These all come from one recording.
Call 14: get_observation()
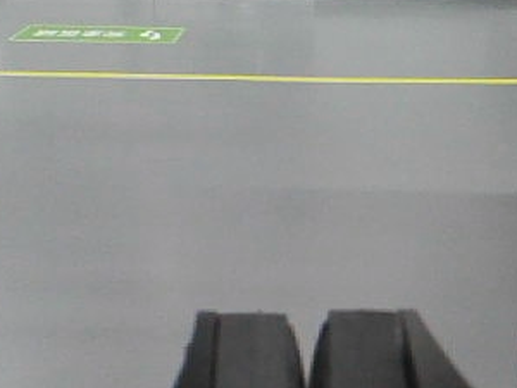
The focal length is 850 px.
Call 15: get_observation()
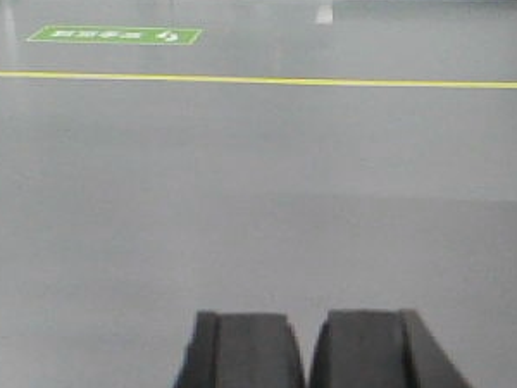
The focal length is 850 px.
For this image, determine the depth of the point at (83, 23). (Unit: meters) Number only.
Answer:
3.90
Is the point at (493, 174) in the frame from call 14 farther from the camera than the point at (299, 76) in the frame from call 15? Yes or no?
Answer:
no
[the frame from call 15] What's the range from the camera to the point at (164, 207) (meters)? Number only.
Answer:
2.19
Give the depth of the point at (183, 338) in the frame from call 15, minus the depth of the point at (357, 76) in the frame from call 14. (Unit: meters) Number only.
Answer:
-1.39
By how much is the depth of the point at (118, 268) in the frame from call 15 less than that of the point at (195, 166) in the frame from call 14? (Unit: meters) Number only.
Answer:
0.49
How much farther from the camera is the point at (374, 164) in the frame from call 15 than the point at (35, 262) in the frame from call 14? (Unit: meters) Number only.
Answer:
0.41
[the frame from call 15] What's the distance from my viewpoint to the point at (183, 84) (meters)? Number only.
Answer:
3.10
